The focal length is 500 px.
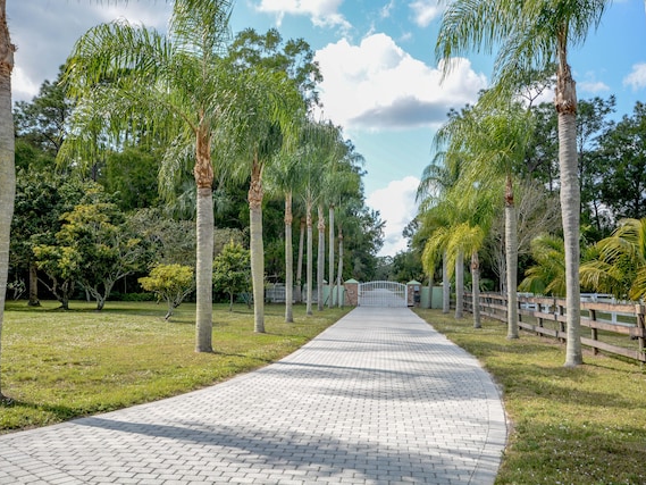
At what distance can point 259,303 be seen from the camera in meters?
14.2

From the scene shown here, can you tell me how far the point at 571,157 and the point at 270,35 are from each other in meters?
21.7

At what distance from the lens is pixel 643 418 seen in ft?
17.8

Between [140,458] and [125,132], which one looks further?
[125,132]

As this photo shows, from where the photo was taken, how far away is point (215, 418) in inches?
217

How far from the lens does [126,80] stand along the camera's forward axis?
9.49 metres

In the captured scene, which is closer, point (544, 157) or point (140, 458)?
point (140, 458)

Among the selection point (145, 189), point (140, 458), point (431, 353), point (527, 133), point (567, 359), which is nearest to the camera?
point (140, 458)

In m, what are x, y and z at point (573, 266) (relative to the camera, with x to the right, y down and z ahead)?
(4.45, 0.42, 8.86)

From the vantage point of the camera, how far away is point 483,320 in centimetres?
2079

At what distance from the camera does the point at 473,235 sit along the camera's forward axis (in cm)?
1676

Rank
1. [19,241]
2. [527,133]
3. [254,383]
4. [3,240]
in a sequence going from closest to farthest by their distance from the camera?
[3,240], [254,383], [527,133], [19,241]

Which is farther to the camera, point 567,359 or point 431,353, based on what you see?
point 431,353

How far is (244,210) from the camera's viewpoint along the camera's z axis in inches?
1339

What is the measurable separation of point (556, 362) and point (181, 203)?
25.9 metres

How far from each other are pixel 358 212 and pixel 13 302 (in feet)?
88.2

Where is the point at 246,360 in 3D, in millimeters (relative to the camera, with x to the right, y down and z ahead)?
(-1448, 2244, 9442)

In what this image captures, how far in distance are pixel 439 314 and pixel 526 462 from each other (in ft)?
73.6

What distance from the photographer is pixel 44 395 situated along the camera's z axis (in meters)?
6.20

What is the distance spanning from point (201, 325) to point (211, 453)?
605 cm

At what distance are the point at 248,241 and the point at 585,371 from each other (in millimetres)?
26407

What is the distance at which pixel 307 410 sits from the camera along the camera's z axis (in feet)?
19.5

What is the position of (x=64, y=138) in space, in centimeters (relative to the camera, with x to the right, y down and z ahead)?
(-484, -195, 926)
